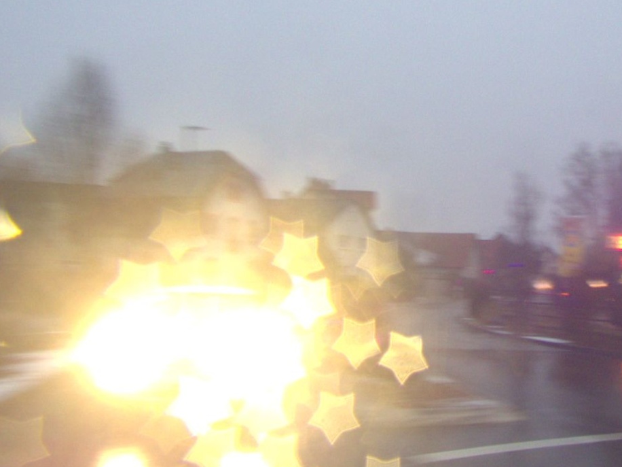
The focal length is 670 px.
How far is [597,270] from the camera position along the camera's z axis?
801 inches

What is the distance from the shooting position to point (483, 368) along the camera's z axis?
1229 cm

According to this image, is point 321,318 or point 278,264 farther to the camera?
point 278,264

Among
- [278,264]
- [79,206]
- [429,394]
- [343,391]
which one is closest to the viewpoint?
[429,394]

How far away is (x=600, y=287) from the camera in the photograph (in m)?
18.0

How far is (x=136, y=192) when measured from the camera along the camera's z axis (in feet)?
61.0

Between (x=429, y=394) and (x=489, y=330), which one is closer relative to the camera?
(x=429, y=394)

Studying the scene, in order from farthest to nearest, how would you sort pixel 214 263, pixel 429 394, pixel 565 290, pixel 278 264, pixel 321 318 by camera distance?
pixel 278 264, pixel 214 263, pixel 565 290, pixel 321 318, pixel 429 394

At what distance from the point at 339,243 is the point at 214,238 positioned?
60.0 feet

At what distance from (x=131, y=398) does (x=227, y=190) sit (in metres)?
43.2

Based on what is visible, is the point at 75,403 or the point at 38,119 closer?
the point at 75,403

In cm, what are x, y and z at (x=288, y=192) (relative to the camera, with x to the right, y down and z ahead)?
(-197, -390, 6924)

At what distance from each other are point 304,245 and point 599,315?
103ft

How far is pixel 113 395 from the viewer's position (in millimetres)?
7370

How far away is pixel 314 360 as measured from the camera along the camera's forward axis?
515 inches

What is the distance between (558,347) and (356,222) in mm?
48464

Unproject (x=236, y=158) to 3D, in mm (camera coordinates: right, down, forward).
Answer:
(-5175, -5208, 51323)

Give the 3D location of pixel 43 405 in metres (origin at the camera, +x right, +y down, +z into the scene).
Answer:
(-3.10, 1.97, 8.49)

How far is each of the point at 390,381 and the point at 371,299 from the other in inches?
215

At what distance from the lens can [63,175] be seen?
17.2m

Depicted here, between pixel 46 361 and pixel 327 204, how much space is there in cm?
5485

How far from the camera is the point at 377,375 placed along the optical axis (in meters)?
9.83

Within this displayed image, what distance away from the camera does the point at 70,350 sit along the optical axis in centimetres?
1317
